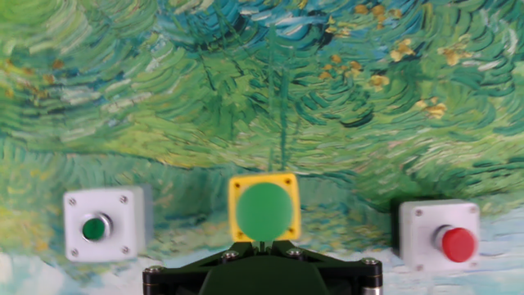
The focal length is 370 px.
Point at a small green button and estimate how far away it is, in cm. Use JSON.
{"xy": [264, 205], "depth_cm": 37.4}
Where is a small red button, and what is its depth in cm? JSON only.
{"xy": [459, 241], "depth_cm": 36.5}
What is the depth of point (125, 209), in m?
0.39
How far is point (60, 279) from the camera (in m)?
0.46
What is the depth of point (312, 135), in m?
0.46
